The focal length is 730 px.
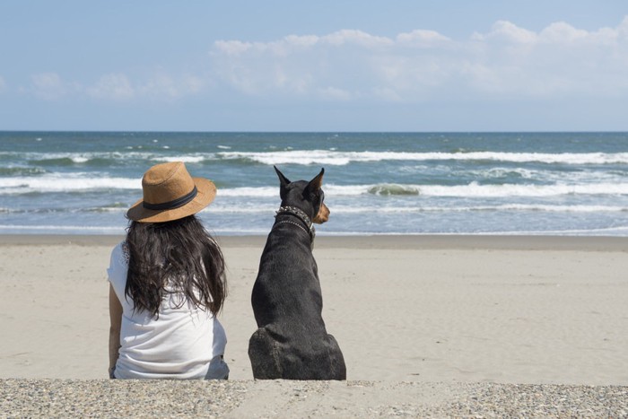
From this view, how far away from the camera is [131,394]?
246cm

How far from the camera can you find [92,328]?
6941mm

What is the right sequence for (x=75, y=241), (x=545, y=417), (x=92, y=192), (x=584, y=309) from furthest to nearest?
(x=92, y=192) > (x=75, y=241) > (x=584, y=309) > (x=545, y=417)

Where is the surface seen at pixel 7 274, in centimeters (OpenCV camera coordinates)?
(-402, 85, 959)

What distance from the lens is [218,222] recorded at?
15.9 m

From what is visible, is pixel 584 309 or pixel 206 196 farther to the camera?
pixel 584 309

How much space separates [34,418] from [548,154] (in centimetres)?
4927

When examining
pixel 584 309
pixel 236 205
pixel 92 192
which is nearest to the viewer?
pixel 584 309

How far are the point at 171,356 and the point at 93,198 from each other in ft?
62.1

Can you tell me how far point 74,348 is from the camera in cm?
630

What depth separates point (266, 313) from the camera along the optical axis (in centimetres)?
349

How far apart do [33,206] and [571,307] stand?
49.4ft

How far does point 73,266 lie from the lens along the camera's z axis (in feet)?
33.3

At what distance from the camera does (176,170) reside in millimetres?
3135

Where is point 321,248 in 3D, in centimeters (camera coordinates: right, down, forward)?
(13, 63, 1203)

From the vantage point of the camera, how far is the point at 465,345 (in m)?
6.39

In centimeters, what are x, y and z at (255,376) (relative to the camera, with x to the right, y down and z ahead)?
(-28, 80, 352)

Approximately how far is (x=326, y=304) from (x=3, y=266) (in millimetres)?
4996

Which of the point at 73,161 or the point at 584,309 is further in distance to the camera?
the point at 73,161

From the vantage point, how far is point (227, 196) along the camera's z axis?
71.6ft

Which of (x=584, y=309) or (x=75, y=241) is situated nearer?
(x=584, y=309)

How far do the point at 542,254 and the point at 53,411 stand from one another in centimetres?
1025

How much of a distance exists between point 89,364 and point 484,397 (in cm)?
419
